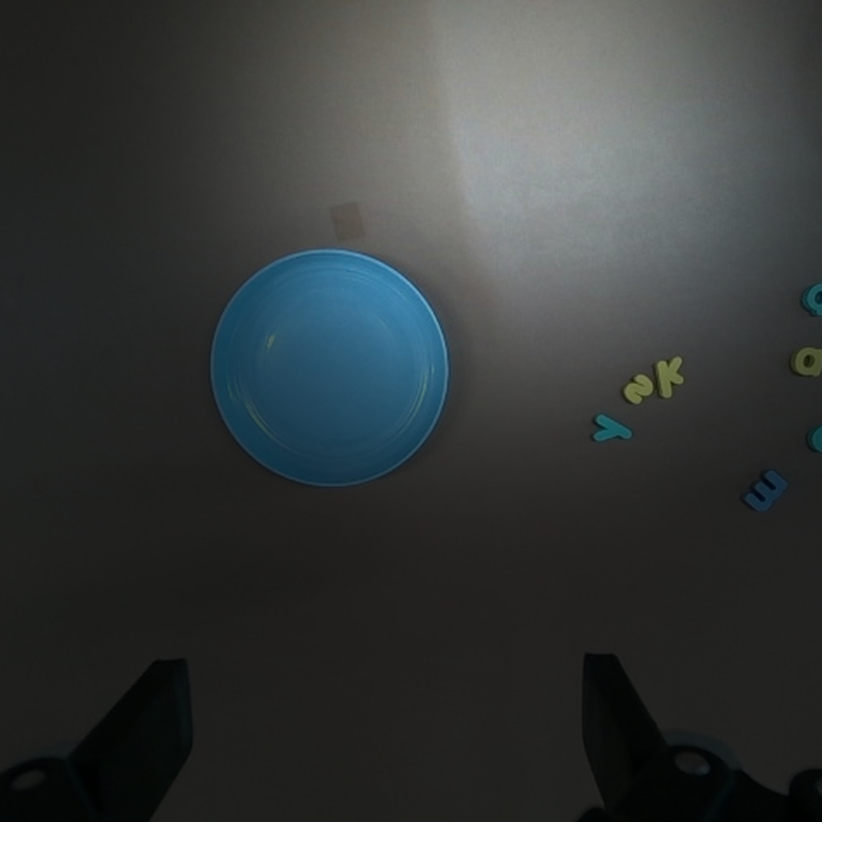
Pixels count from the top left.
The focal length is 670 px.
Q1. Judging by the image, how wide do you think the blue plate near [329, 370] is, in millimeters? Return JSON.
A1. {"value_mm": 200}

